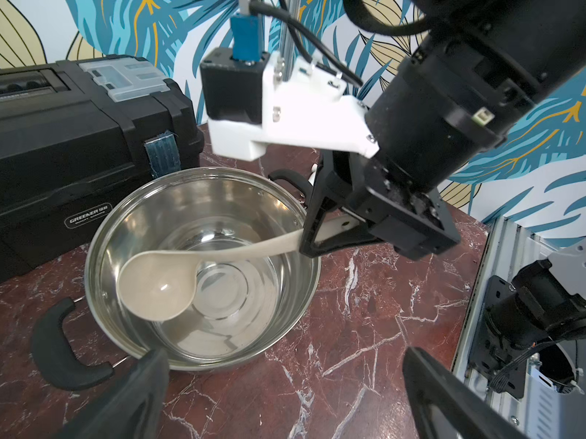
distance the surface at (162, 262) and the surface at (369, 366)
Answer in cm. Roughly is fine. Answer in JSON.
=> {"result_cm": 31}
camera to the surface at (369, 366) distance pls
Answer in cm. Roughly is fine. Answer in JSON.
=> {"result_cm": 35}
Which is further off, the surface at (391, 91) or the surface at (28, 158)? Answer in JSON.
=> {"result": "surface at (28, 158)"}
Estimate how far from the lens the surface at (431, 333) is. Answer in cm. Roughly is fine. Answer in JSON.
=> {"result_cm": 40}
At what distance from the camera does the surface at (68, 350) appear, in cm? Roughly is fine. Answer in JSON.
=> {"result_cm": 20}
